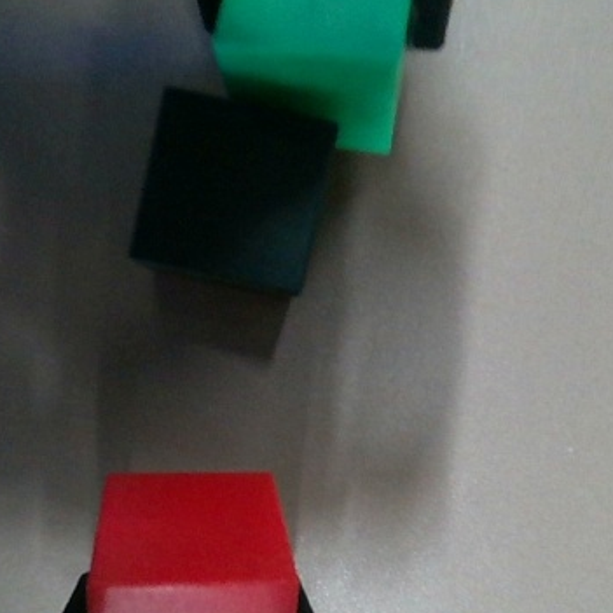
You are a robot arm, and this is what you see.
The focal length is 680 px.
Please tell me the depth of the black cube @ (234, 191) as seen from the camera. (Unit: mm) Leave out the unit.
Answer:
143
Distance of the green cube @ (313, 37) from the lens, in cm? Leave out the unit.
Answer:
12.8
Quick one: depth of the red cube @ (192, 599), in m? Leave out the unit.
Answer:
0.120
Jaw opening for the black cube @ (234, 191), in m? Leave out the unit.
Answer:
0.038
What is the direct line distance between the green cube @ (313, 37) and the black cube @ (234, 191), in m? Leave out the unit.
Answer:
0.033
